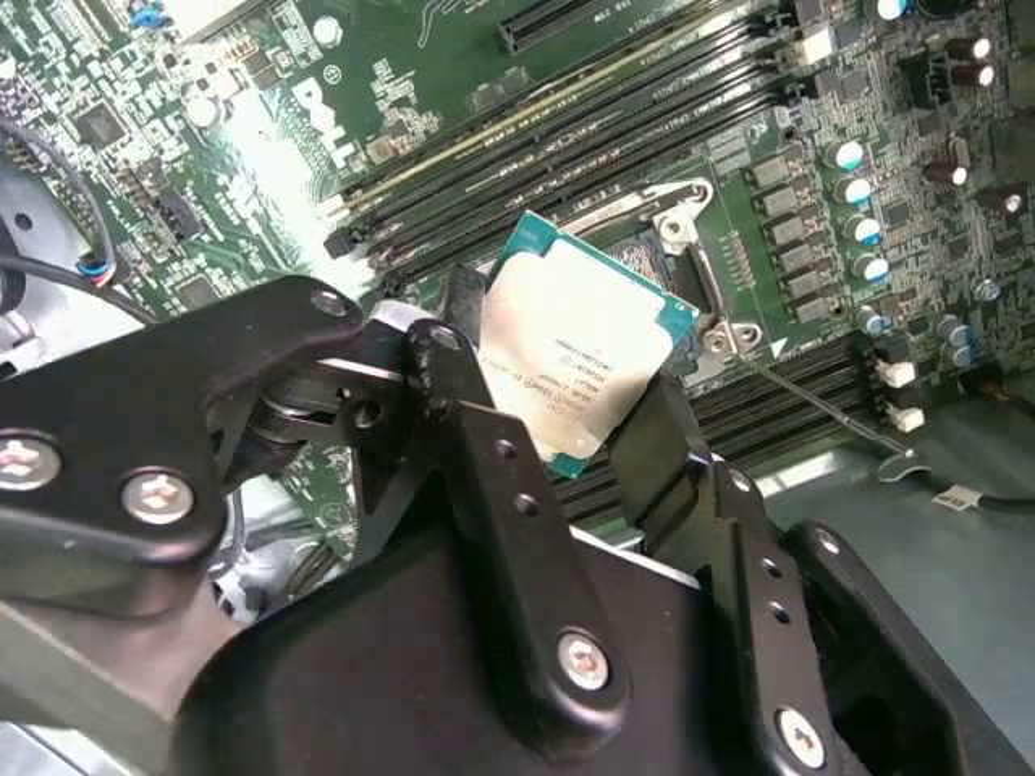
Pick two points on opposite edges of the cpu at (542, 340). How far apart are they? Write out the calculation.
True span ≈ 4.2 cm
Opposite edges: (483, 305), (639, 397)
Apparent span = √((639 - 483)² + (397 - 305)²) = 181 px
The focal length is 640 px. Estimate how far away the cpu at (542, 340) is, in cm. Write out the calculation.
Distance = focal length · true span / apparent span = 640 · 4.2 / 181 = 14.9 cm
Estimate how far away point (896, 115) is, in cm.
20.0
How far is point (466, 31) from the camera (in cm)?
18.9
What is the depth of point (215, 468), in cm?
6.7
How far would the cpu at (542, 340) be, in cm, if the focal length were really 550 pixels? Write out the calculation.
Distance = focal length · true span / apparent span = 550 · 4.2 / 181 = 12.8 cm
